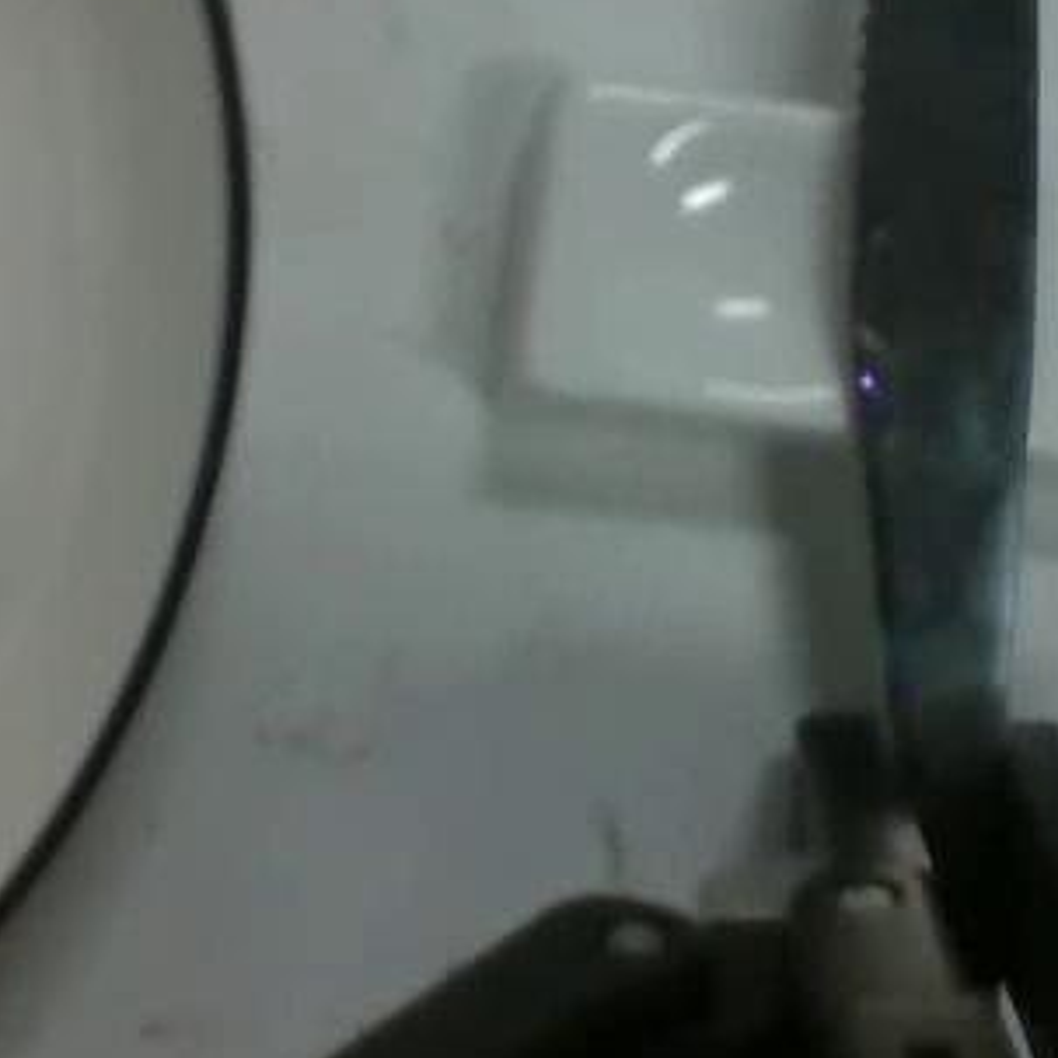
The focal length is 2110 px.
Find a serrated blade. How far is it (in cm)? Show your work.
Position in the image: (948, 85)
Opposite edges: (857, 209), (1035, 209)
Apparent size = 1035 - 857 = 178 px
Physical size ~ 1.5 cm
Distance from the camera = focal length * physical size / apparent size = 2110 * 1.5 / 178 = 17.8 cm
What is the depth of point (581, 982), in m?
0.128
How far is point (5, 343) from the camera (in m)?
0.190
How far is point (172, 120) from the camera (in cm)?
18.0
